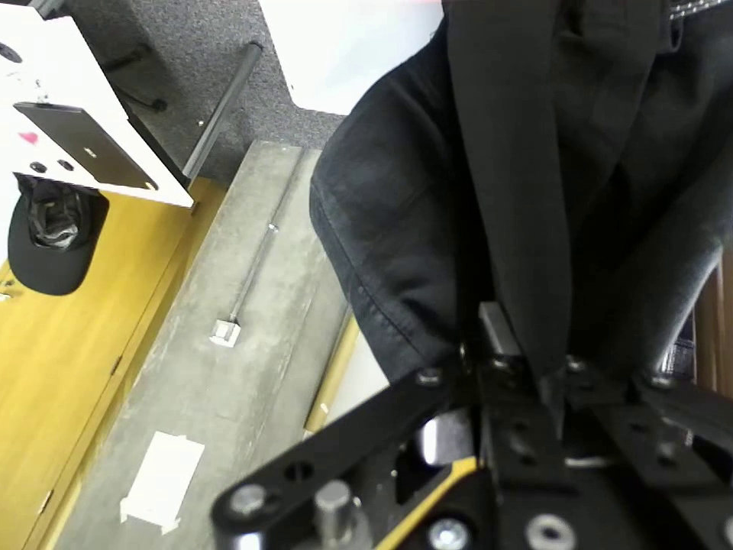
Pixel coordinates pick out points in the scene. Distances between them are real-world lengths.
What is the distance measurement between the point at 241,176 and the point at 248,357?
3.057 feet

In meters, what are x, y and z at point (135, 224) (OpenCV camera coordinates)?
(-1.330, -0.295, 3.138)

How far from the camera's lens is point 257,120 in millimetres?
2527

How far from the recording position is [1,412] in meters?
2.755

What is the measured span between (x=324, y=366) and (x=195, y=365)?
629mm

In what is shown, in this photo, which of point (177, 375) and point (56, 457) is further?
point (56, 457)

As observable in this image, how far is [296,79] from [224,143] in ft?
6.016

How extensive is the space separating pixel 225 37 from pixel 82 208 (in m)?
0.944

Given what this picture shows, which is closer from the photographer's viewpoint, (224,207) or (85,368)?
(224,207)

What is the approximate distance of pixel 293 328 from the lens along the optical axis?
7.255ft

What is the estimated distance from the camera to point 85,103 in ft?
4.718

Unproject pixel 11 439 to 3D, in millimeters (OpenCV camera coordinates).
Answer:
(-1718, 802, 2684)

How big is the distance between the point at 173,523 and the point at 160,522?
5.0cm

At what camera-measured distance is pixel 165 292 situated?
9.642 feet

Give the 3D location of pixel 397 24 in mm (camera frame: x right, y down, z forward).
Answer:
(73, -573, 1190)

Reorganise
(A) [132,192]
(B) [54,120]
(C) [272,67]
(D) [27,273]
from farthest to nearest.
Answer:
(D) [27,273] > (C) [272,67] > (A) [132,192] > (B) [54,120]

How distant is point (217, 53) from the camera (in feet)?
7.202

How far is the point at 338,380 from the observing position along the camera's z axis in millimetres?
2566

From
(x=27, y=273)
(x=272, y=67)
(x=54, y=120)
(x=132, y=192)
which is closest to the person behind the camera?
(x=54, y=120)

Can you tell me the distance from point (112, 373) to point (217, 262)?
907mm

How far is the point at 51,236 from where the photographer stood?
2.329 meters

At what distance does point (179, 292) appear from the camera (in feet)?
7.787

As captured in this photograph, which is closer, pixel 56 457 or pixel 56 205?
pixel 56 205
